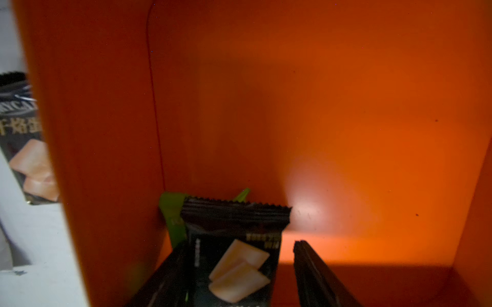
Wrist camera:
The black cookie packet @ (x=234, y=239): nearer than 1 cm to the end effector's fingertips?
(a) No (b) Yes
=> (a) No
